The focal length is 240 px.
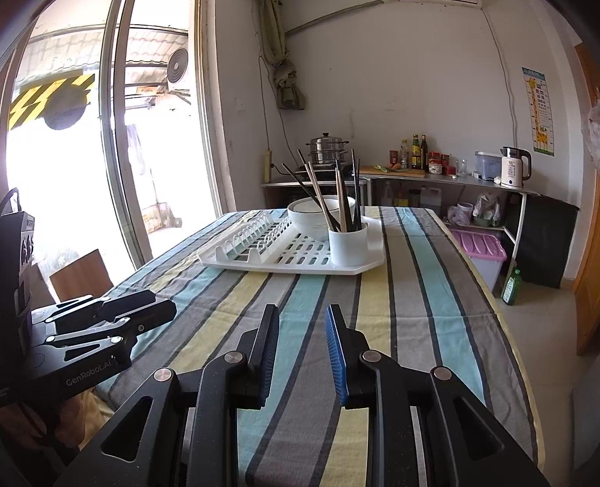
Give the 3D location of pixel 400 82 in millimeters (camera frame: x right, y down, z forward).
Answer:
(736, -1203, 1326)

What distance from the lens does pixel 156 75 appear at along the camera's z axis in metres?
2.10

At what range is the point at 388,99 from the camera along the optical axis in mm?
1426

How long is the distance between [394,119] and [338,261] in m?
1.57

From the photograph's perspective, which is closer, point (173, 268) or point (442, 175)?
point (173, 268)

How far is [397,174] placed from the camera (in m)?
1.22

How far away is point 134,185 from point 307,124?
1412 mm

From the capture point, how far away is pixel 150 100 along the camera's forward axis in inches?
96.23

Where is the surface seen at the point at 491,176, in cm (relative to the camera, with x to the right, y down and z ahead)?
(122.4, -44.4, 110.1)

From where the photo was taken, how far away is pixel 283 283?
38.7 cm

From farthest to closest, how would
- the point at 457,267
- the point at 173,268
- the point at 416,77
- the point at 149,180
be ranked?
1. the point at 149,180
2. the point at 416,77
3. the point at 173,268
4. the point at 457,267

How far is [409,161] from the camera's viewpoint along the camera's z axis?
4.965 feet

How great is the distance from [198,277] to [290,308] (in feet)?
0.73

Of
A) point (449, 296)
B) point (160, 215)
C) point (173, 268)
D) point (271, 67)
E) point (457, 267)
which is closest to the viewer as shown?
point (449, 296)

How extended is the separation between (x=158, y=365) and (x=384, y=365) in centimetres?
28.3

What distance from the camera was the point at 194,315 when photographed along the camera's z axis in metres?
0.32

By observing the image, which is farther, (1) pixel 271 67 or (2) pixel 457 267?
(1) pixel 271 67

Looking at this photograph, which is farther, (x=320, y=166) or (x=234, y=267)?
(x=320, y=166)

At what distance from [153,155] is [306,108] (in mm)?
2122

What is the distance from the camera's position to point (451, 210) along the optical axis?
139.9 centimetres

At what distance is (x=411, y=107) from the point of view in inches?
53.94

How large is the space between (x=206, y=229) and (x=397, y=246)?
1.901 feet

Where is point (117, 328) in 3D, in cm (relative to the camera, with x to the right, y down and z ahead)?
(-11.4, 5.2, 10.7)
